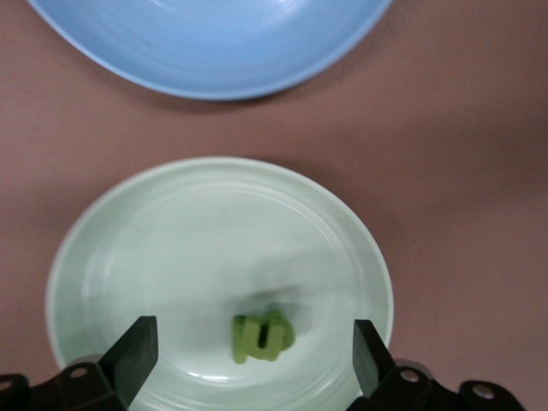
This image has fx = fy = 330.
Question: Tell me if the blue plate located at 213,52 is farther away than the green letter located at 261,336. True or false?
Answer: False

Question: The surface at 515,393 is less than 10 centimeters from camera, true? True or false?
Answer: False

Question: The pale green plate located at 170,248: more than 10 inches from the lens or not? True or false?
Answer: False

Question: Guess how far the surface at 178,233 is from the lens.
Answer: The camera is 19.7 centimeters from the surface at 178,233.

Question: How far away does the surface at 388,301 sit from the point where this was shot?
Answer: Roughly 18.8 centimeters from the viewpoint.

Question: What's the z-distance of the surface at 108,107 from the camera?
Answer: Looks like 18.1 centimeters.

